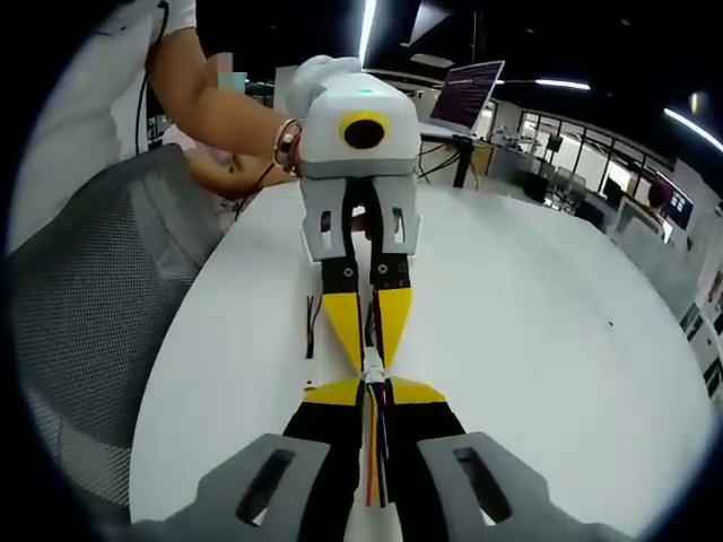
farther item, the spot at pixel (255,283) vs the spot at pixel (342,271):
the spot at pixel (255,283)
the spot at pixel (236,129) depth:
21.1 cm
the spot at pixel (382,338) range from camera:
13.8 cm
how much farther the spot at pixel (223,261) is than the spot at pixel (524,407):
11.4 cm
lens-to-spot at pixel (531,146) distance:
381.0 cm
